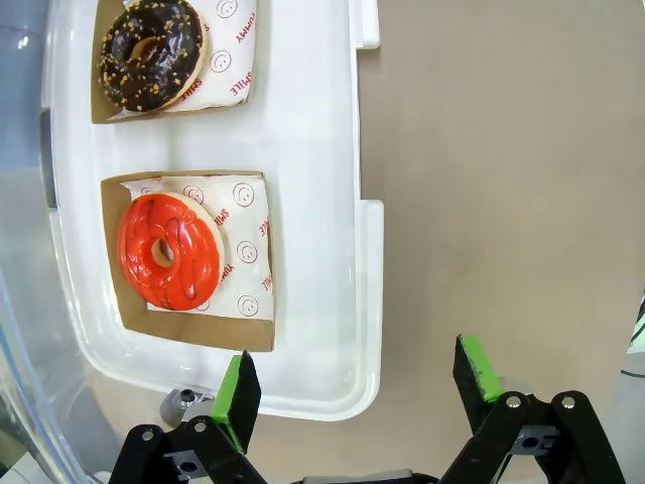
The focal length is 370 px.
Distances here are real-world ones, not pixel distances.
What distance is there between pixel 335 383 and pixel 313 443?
9.1cm

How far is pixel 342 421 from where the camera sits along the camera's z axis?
310 millimetres

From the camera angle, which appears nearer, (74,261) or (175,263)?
(175,263)

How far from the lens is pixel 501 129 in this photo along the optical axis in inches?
8.86

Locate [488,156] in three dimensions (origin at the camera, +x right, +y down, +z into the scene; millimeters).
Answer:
(117, -63, 232)

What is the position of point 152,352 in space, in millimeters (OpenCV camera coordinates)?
(-164, 102, 319)

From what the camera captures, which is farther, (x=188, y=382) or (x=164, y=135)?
(x=188, y=382)

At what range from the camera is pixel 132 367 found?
12.56 inches

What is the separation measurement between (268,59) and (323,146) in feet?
0.244

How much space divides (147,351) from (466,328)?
291mm

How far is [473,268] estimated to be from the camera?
25.4cm

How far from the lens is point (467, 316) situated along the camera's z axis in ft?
0.866

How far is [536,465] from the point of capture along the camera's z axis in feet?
0.972

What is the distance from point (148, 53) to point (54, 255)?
0.726 ft

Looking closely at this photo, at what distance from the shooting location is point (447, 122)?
23.1 cm

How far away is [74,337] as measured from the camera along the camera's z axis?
1.076 feet

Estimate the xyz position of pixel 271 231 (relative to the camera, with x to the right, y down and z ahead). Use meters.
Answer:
(-0.036, -0.011, 0.264)

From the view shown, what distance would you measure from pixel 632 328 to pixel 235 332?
1.168 ft

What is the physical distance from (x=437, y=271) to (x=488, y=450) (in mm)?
195

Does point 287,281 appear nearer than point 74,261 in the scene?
Yes

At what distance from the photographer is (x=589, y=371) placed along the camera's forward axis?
0.847 ft
